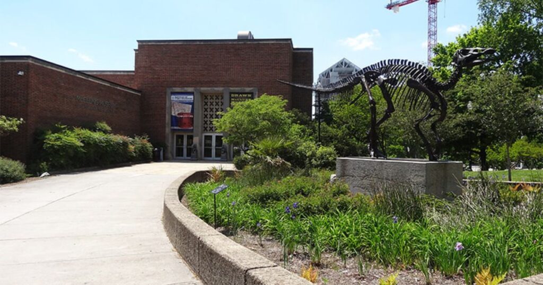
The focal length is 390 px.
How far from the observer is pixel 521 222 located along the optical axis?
4.33 meters

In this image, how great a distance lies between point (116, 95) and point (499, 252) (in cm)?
2730

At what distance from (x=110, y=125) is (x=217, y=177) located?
17.3 meters

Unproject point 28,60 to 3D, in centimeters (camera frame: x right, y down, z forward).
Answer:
(-1159, -391, 1848)

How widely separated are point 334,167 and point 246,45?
1713 cm

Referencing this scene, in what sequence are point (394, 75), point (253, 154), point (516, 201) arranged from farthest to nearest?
point (253, 154) → point (394, 75) → point (516, 201)

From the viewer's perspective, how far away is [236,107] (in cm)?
1906

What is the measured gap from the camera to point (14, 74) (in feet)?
60.3

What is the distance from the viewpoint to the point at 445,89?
846cm

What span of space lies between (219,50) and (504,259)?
29.1 meters

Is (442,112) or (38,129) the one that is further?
(38,129)

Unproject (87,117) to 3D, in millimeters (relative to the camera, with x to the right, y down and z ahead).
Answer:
(-10996, -1507, 23203)

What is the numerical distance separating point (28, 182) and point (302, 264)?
529 inches

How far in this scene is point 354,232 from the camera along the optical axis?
4.26 metres

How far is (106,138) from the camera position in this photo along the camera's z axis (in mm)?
20781

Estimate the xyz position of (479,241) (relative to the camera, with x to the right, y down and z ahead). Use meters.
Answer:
(1.93, 0.92, 3.61)

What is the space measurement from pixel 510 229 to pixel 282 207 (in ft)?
9.64

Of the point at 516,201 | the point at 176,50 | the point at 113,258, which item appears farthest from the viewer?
the point at 176,50

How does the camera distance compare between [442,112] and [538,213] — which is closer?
[538,213]

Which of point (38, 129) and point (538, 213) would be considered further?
point (38, 129)

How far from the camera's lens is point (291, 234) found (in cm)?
421

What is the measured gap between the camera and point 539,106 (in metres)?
17.2

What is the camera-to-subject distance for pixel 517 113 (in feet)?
53.8
